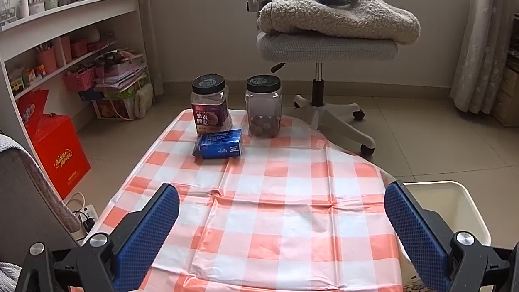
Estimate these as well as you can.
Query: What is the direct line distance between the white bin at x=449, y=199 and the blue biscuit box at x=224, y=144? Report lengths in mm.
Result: 605 millimeters
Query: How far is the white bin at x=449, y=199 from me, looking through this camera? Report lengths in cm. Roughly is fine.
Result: 53 centimeters
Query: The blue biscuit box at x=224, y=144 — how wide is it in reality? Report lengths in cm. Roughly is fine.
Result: 7 centimeters
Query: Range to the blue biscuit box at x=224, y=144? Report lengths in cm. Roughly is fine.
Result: 63 centimeters
